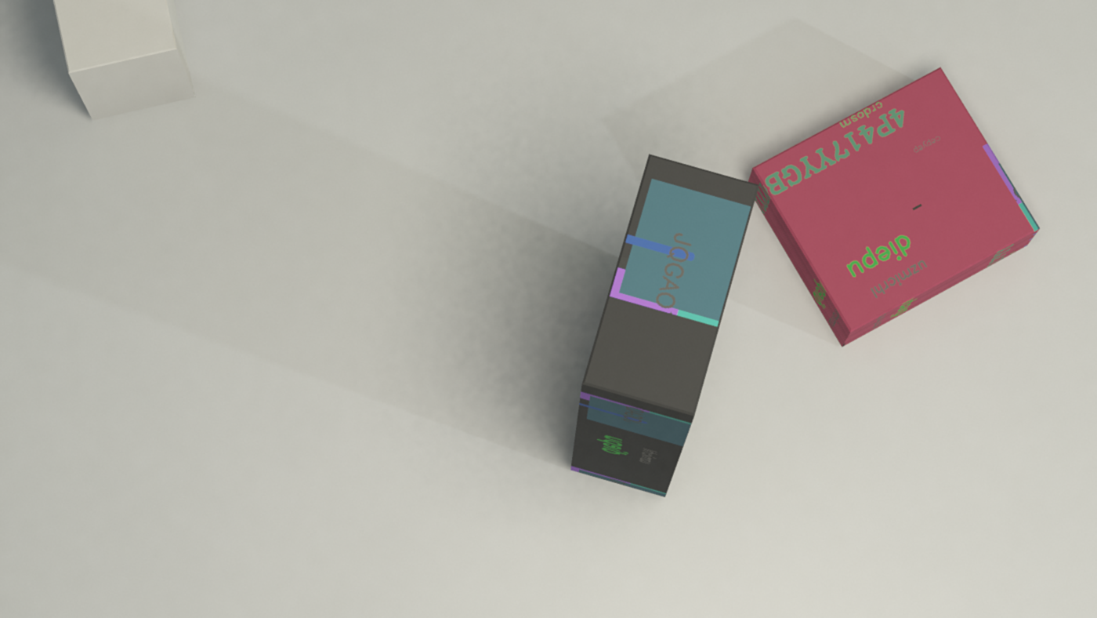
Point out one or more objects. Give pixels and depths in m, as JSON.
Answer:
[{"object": "box", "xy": [892, 206], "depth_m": 1.042}]

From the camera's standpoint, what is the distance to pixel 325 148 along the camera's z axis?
1.075 metres

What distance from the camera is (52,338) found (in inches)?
41.52

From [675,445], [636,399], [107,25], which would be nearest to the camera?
[636,399]

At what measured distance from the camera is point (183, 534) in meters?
1.037

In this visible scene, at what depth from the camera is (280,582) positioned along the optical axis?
3.390 feet

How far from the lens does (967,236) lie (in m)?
1.040

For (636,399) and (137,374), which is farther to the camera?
(137,374)

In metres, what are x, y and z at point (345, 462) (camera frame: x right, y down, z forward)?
(-0.081, 0.061, 1.045)

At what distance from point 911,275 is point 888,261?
0.011m

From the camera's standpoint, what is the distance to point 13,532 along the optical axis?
1036 millimetres

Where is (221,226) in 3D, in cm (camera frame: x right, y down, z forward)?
(-13.3, -3.4, 106.6)

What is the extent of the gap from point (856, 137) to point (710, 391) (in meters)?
0.118

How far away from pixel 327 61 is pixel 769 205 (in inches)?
7.60

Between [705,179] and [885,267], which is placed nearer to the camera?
[705,179]

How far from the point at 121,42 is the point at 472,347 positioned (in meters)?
0.184

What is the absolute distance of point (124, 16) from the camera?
102.1 cm

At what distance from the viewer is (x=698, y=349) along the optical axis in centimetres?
88.1
